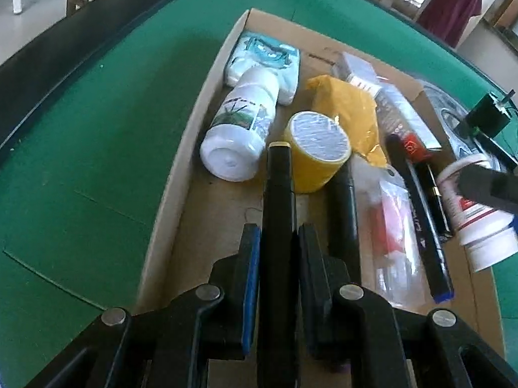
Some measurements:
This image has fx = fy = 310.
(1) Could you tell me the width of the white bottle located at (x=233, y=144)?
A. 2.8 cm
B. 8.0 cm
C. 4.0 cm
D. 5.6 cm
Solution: A. 2.8 cm
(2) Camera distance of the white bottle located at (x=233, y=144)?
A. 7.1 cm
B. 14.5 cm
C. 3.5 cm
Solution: B. 14.5 cm
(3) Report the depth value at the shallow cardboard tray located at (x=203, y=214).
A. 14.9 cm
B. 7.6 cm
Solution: A. 14.9 cm
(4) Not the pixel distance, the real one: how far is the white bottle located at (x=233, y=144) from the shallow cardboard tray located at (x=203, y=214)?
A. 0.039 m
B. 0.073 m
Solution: A. 0.039 m
